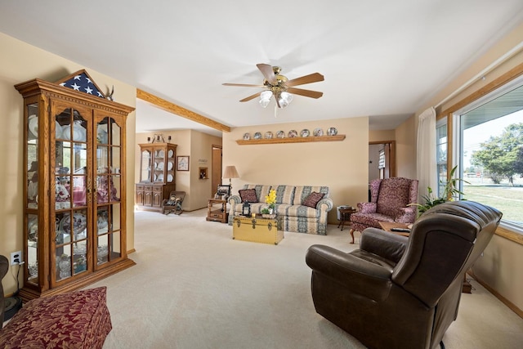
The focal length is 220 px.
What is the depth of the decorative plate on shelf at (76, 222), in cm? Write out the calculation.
Opposite edges: (59, 222), (86, 222)
Real size ~ 28.1 cm
Size in the image = 86 - 59 = 27 px
Depth = focal length * real size / size in the image = 220 * 28.1 / 27 = 229.0 cm
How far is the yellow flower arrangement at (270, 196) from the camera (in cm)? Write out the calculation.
Opposite edges: (271, 188), (271, 207)
Real size ~ 34.7 cm
Size in the image = 207 - 188 = 19 px
Depth = focal length * real size / size in the image = 220 * 34.7 / 19 = 401.8 cm
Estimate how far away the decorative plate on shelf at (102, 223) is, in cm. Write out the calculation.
Opposite edges: (102, 209), (102, 234)
Real size ~ 28.4 cm
Size in the image = 234 - 209 = 25 px
Depth = focal length * real size / size in the image = 220 * 28.4 / 25 = 249.9 cm
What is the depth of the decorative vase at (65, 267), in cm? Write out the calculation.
Opposite edges: (62, 254), (63, 279)
Real size ~ 24.4 cm
Size in the image = sqrt((63 - 62)**2 + (279 - 254)**2) = 25 px
Depth = focal length * real size / size in the image = 220 * 24.4 / 25 = 214.7 cm
